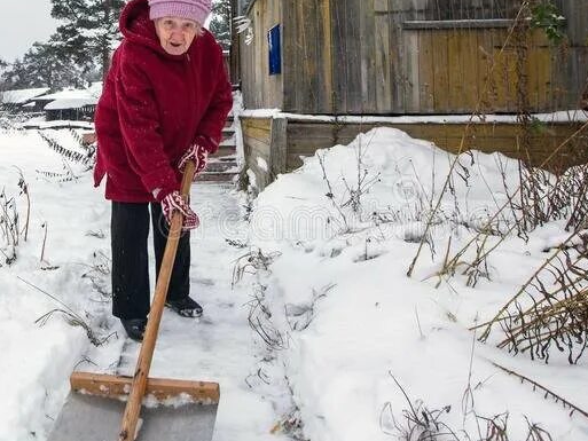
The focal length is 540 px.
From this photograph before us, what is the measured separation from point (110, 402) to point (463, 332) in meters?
1.32

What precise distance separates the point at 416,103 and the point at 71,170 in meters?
5.22

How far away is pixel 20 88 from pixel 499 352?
2925 inches

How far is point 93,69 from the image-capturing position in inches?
1931

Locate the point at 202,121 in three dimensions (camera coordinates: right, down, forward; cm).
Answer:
(-51, -55, 304)

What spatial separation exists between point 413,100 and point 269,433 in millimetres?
3750

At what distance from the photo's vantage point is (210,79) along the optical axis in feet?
9.59

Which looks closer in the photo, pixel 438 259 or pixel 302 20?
pixel 438 259

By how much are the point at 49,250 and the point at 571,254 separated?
10.7 feet

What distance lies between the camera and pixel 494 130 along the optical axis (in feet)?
16.0

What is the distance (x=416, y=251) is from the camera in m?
2.85

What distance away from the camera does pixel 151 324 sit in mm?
2154

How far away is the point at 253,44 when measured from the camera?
7.82 meters

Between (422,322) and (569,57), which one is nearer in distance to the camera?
(422,322)

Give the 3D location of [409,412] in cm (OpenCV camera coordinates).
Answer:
(36, 59, 165)

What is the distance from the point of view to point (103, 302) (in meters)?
3.20

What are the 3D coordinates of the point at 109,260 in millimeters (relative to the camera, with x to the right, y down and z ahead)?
(-1288, 278, 3881)

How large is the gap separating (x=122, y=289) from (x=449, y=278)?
1.65 meters

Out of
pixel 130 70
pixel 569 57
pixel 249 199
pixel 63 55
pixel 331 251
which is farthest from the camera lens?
pixel 63 55

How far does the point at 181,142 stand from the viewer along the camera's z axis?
2.90 meters

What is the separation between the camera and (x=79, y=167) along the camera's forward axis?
28.0 ft

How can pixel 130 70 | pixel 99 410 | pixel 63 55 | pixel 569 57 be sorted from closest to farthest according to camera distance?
pixel 99 410 → pixel 130 70 → pixel 569 57 → pixel 63 55
